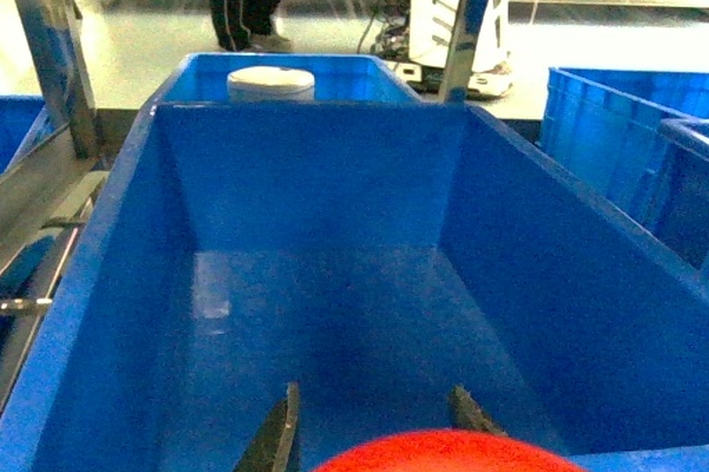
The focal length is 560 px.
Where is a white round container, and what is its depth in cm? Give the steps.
Pixel: (270, 83)
Edges: (226, 84), (315, 84)
Size in the image = 315 - 226 = 89 px
Actual size ≈ 14.2 cm
Depth = focal length · actual size / size in the image = 560 · 14.2 / 89 = 89.3 cm
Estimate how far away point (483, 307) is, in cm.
57.3
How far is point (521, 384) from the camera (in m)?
0.495
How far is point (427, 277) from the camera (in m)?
0.629
